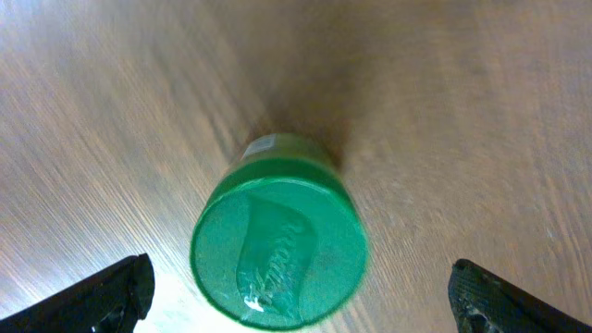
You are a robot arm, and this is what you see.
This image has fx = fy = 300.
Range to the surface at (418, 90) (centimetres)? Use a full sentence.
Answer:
The camera depth at the surface at (418, 90) is 17.4cm.
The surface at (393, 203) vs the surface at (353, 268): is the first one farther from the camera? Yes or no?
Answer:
yes
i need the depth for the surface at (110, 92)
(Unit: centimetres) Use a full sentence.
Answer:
The camera's distance to the surface at (110, 92) comes out to 17.0cm.
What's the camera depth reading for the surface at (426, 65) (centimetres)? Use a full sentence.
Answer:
The distance between the lens and the surface at (426, 65) is 17.1cm.
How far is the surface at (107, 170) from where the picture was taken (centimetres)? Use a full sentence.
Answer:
From the lens, the surface at (107, 170) is about 18.3cm away.
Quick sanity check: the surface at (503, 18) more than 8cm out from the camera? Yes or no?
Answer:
yes
